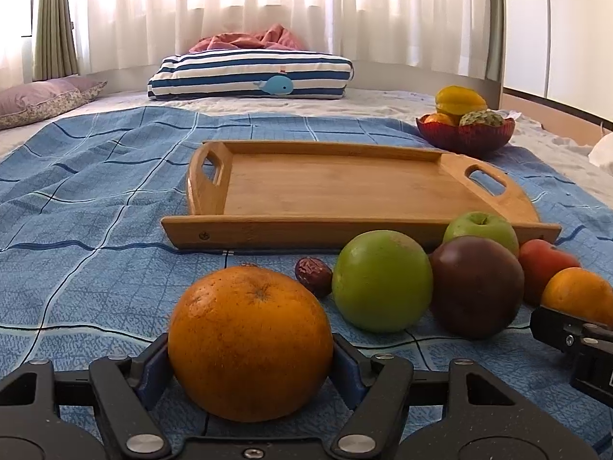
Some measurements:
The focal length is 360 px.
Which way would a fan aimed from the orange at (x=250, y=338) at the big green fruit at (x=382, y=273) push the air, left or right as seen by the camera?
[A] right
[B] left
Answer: A
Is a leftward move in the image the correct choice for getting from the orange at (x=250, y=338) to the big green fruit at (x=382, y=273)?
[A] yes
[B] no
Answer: B
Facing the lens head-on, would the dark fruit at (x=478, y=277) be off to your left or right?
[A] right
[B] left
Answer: B
